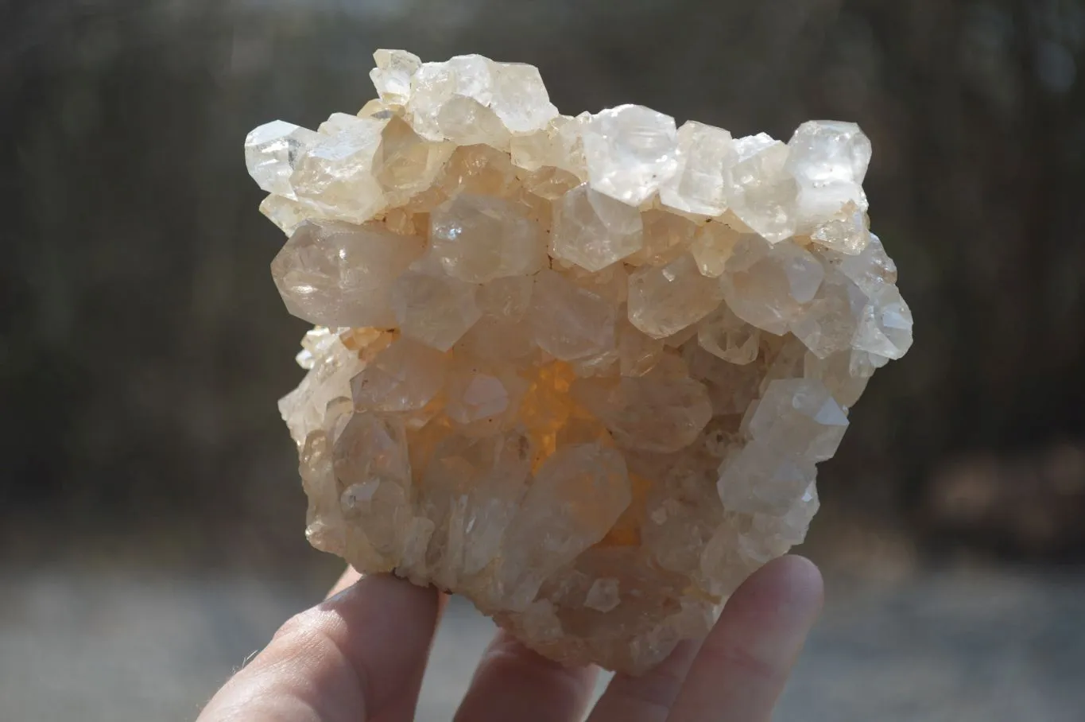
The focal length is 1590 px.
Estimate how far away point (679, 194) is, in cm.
26.1
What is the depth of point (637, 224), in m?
0.261
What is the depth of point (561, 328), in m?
0.269
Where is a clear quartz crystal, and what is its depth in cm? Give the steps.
Pixel: (571, 348)
Opposite edges: (261, 207), (837, 441)
Span in pixels = √((837 − 261)² + (441 − 207)²) = 622 px
Real span ≈ 10.8 cm
Distance from the camera = focal length × real span / span in pixels = 1590 × 10.8 / 622 = 27.6 cm
